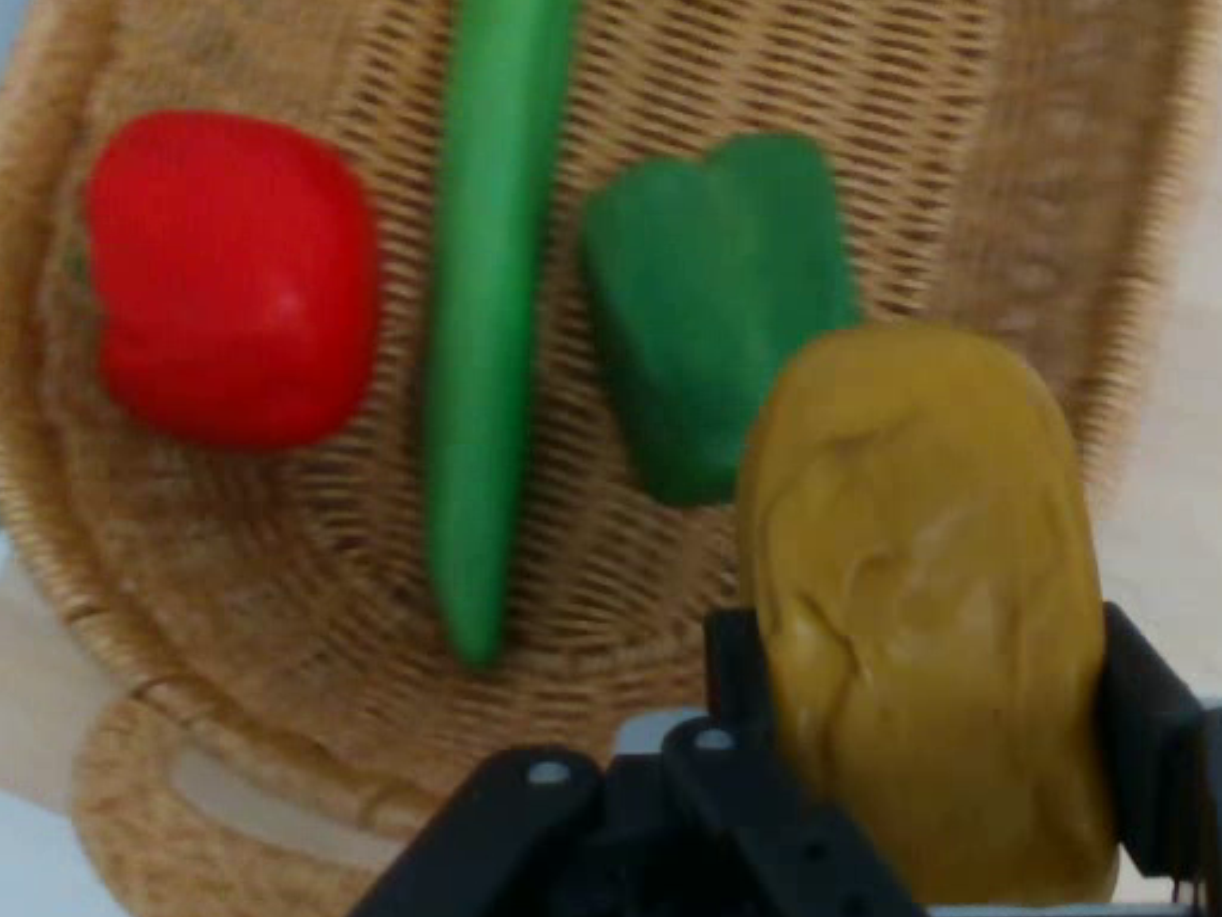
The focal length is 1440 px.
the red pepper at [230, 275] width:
0.064 m
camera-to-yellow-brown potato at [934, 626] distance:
0.169 m
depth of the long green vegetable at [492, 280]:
0.365 m
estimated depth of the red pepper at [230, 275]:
0.326 m
